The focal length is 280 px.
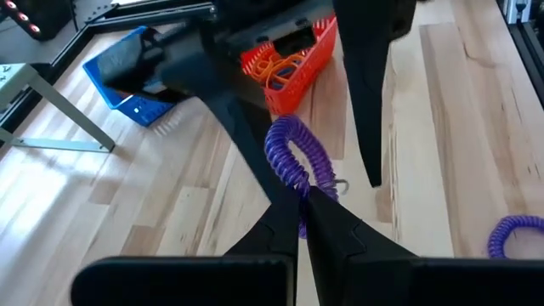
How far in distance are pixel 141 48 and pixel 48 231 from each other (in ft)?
1.056

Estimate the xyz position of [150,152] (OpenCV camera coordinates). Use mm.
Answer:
(-162, -4, 360)

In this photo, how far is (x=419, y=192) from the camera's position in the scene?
246 mm

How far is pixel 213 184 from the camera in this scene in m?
0.306

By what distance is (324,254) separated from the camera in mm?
73

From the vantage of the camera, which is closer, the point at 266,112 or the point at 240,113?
the point at 240,113

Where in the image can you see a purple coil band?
(289, 155)

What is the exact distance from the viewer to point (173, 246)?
27.6 cm

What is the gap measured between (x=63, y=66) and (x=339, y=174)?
0.579 meters

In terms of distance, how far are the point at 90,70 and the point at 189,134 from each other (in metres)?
0.191

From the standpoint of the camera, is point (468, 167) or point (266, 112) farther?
point (468, 167)

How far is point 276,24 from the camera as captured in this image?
0.127 metres

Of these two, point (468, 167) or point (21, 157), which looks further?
point (21, 157)

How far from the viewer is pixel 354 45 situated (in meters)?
0.102

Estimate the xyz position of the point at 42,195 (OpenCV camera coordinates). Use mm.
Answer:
(-310, 54, 365)

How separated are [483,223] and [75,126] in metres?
0.539

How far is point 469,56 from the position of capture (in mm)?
319

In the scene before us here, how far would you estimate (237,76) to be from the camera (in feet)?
0.450
